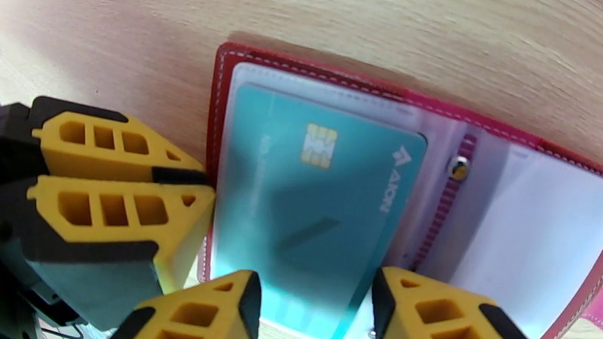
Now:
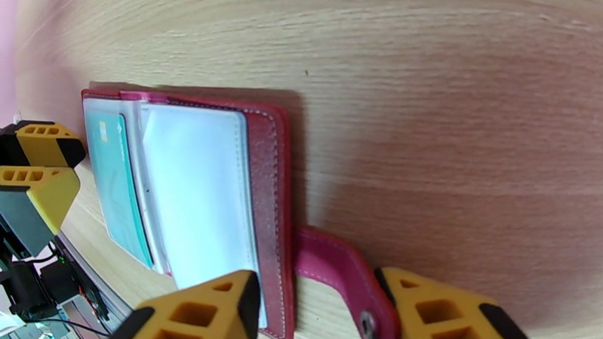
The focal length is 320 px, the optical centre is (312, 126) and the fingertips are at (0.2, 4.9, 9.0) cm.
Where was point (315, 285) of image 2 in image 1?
[585, 323]
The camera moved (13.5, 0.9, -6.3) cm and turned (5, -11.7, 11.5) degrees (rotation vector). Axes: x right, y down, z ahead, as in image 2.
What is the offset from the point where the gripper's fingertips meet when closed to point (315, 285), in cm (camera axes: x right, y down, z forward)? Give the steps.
Same point in image 1: (585, 323)
Lens distortion: too large to triangulate
Depth ≈ 10.8 cm
Right of the camera ≈ 0.1 cm
Down from the camera ≈ 6.0 cm
From the fingertips = (right, down, depth) − fingertips = (0.1, 6.0, 10.8) − (0.2, 4.9, 9.0) = (-0.1, 1.1, 1.8) cm
Between the fingers? maybe
